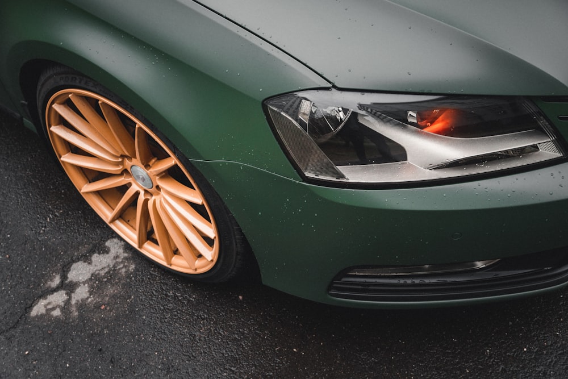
Measured across, the wheel spoke near x=84, y=143 comes to 0.03m.
The estimate for the length of the car's front wheel near x=138, y=179 is 0.60m.
Based on the photo, the length of the wheel rim lip is estimated at 0.53m.
Weighing the headlight lens against the wheel spoke near x=84, y=143 for camera distance, the nearer is the headlight lens.
From where the picture was taken, the wheel rim lip is about 1.82m away.
